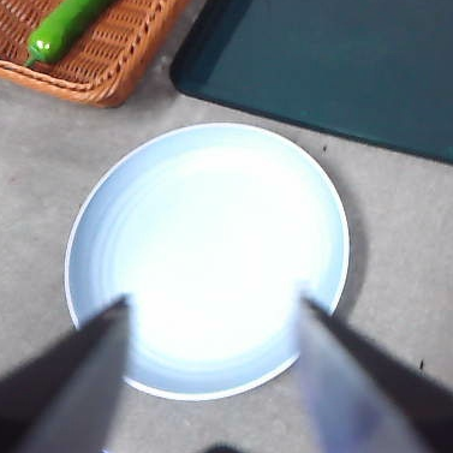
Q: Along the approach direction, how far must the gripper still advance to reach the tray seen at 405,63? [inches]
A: 12.7 in.
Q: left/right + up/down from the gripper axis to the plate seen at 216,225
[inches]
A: 0.1 in right, then 3.5 in down.
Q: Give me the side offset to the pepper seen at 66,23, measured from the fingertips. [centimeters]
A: 12.9 cm left.
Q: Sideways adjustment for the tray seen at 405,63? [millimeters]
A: 147 mm right.
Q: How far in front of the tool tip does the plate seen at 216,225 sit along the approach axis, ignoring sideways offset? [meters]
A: 0.263 m.
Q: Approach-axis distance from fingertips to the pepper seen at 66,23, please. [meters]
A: 0.397 m.
